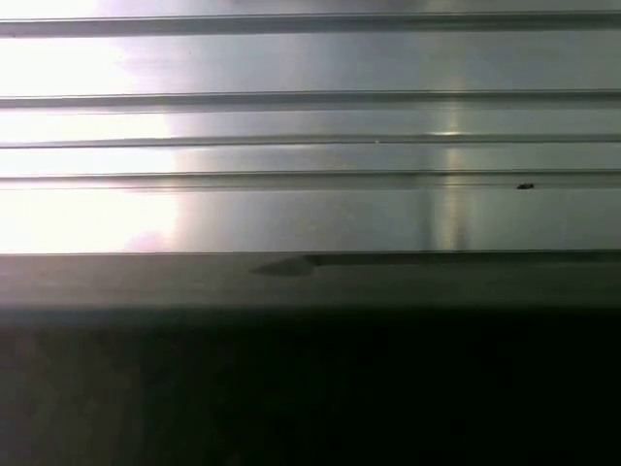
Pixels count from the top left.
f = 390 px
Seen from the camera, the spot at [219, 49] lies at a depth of 0.19m.
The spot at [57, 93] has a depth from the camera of 0.20m.
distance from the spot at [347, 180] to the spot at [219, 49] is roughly 0.09m
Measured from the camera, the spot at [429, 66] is 0.19m away.
